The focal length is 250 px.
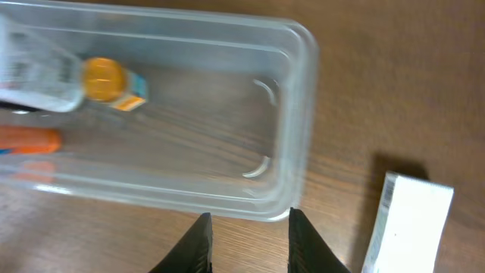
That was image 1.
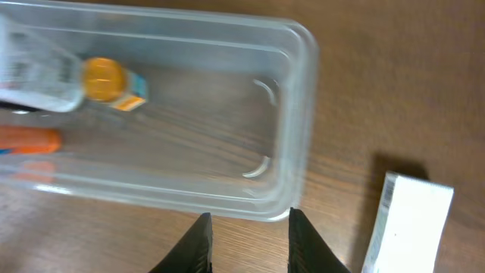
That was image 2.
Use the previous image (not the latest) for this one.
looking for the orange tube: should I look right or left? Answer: left
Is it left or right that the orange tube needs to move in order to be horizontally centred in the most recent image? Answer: right
